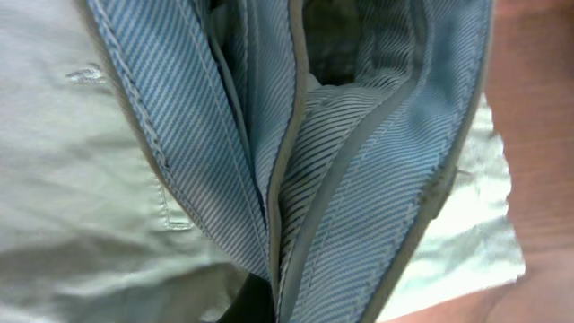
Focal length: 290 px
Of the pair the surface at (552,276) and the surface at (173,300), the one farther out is the surface at (552,276).
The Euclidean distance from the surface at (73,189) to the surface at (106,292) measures 7 centimeters.
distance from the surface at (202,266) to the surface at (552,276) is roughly 26 centimeters
